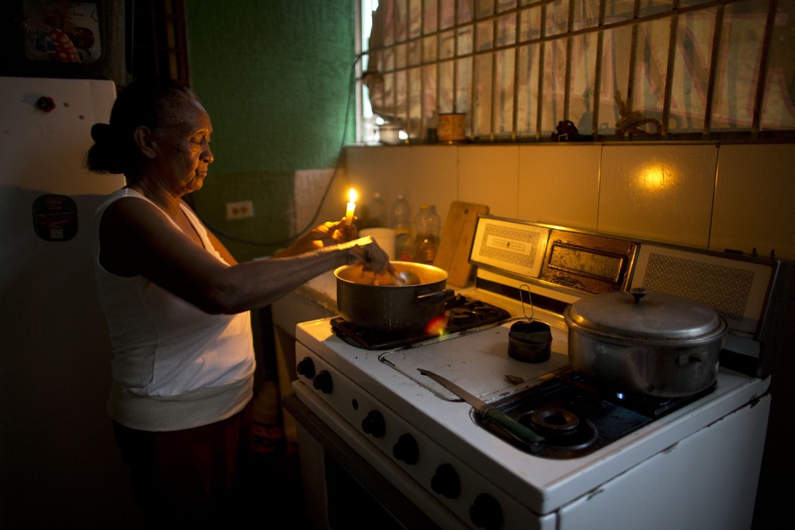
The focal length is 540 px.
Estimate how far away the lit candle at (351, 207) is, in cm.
146.8
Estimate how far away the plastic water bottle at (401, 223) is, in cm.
237.5
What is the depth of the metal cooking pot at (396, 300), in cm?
133.1
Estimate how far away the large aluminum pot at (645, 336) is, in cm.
100.0
